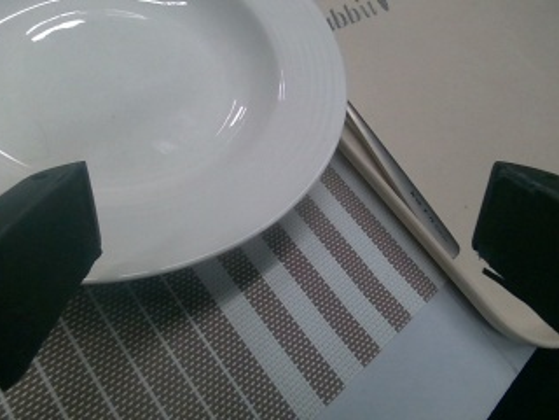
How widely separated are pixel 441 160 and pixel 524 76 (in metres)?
0.126

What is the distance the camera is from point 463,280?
0.603 feet

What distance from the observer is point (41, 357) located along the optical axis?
0.416 feet

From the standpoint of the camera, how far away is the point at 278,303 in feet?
0.524

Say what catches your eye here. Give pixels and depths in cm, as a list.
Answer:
- plate (109, 123): 17.0 cm

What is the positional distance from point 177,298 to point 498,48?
0.967 feet

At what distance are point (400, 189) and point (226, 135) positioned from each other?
9.6cm

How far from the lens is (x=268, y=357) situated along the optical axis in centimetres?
14.8

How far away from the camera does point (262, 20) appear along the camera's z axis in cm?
19.6

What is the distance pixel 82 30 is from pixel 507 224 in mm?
205

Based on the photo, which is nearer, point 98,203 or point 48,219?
point 48,219

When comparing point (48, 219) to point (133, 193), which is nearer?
point (48, 219)

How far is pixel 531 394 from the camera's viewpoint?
17.6 cm

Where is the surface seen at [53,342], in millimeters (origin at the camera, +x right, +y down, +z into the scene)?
(-81, 47, 130)

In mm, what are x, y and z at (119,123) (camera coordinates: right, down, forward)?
(-74, -40, 171)

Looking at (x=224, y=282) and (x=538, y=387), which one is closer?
(x=224, y=282)

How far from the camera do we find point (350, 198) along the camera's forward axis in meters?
0.196

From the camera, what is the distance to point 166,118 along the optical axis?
0.179m
